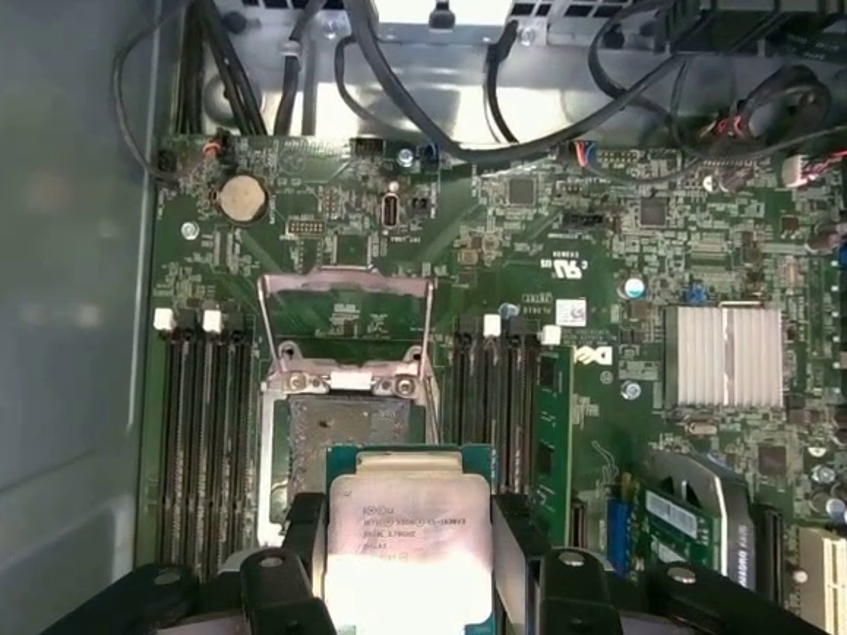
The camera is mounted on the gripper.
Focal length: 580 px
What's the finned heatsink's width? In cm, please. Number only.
4.7
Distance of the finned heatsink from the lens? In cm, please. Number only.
23.8
